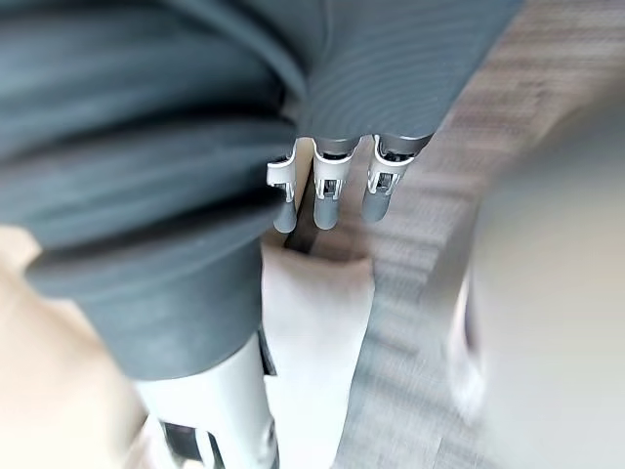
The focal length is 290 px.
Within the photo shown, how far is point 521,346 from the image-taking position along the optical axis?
84mm

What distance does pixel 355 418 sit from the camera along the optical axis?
528mm

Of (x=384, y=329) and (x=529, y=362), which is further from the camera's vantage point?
(x=384, y=329)

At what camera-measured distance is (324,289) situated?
485mm

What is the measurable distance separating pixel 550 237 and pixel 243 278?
8.3 cm

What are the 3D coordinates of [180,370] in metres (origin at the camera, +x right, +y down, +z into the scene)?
(-0.026, 0.026, 0.062)

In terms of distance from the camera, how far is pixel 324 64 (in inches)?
2.37

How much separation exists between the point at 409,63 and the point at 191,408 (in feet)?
0.295

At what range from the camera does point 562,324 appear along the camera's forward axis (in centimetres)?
7.7

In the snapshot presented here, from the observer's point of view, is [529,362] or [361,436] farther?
[361,436]

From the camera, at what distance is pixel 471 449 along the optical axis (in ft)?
1.452

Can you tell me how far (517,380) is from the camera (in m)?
0.086

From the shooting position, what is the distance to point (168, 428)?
0.223ft

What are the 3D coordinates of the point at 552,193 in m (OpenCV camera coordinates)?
(0.069, -0.014, 0.082)

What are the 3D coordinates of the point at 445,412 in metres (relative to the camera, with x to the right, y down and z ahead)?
(0.221, 0.262, 0.465)

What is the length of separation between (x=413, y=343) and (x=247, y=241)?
20.08 inches

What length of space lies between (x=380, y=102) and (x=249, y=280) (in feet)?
0.183

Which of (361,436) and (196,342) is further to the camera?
(361,436)

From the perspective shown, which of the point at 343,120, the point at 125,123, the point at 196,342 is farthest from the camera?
the point at 343,120

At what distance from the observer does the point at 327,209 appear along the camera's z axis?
0.593ft

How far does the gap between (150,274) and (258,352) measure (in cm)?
3.6

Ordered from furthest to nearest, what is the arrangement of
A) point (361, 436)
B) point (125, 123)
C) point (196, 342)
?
point (361, 436) → point (196, 342) → point (125, 123)

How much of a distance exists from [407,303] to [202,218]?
51.4cm
